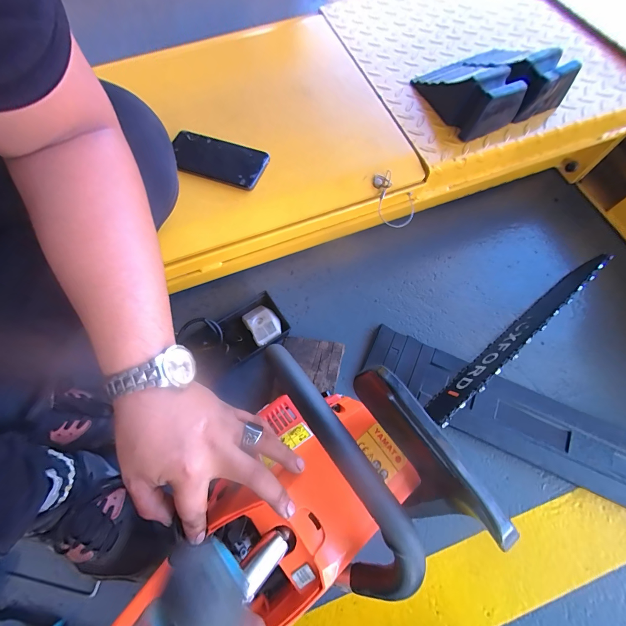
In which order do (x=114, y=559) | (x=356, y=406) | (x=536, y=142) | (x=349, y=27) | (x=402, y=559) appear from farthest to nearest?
(x=349, y=27) > (x=536, y=142) > (x=114, y=559) > (x=356, y=406) > (x=402, y=559)

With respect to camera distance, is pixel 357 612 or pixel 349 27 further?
pixel 349 27

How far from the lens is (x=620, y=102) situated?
0.478 meters

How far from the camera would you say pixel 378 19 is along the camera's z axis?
60.2cm

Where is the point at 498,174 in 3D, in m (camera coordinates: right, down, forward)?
(0.328, -0.246, 0.522)

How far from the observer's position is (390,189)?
0.456 metres

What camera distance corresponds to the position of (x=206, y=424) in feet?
0.831

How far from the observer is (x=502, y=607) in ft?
1.361

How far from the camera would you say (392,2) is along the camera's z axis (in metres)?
0.576

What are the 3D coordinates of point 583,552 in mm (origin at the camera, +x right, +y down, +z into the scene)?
(398, 352, 433)

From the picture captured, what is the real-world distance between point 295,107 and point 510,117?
38.0cm

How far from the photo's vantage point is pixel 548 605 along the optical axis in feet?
1.356

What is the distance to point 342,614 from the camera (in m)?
0.421

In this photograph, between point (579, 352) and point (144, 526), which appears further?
point (579, 352)

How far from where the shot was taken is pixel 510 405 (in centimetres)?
49.6

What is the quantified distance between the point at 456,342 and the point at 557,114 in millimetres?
404

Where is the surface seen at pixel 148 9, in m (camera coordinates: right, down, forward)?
(-0.605, -1.113, 1.081)

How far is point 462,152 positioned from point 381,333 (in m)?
0.325

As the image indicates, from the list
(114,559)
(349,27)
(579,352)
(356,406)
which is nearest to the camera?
(356,406)

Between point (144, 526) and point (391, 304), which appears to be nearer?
point (144, 526)

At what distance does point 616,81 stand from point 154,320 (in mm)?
791

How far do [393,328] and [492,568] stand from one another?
38.4 centimetres

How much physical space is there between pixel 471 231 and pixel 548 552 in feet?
1.851
